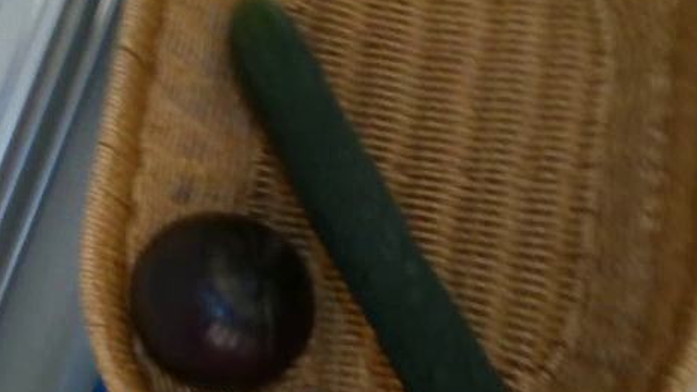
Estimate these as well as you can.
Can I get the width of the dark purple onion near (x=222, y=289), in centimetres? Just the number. 7.7
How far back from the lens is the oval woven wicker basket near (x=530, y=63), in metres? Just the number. 0.436
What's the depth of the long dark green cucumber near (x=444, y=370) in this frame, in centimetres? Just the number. 34.8
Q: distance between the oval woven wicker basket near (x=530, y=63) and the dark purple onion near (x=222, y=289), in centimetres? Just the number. 18.6
